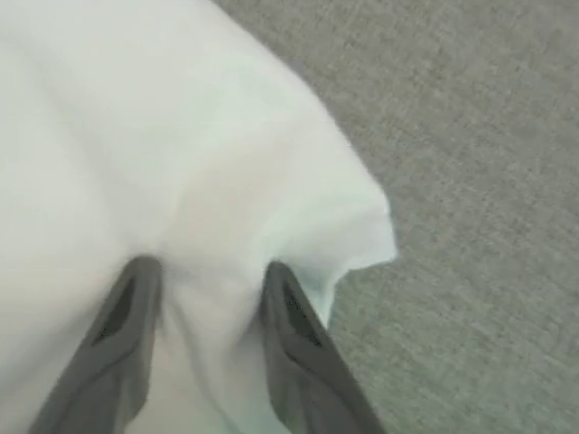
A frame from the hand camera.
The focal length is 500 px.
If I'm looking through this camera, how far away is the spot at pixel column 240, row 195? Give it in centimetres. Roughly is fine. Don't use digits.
Nine centimetres.

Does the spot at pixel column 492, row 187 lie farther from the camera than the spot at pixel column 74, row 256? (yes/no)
Yes.

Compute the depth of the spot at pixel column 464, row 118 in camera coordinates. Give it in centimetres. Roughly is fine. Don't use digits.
Twelve centimetres.

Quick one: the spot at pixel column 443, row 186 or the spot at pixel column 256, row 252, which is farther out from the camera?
The spot at pixel column 443, row 186.

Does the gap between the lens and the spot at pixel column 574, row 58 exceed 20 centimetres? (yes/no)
No.

